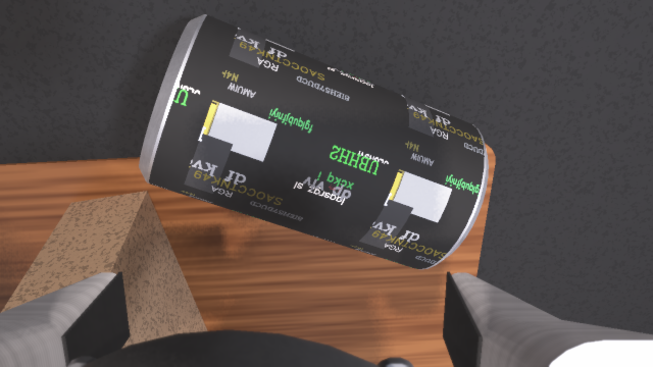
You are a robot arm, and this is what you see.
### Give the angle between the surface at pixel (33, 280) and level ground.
90 deg.

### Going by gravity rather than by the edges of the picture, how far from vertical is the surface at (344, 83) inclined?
8 deg.

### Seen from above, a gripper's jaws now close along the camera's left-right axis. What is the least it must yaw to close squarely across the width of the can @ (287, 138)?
63 deg.

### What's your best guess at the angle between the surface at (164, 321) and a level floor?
90 deg.

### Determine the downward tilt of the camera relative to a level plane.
56 deg.

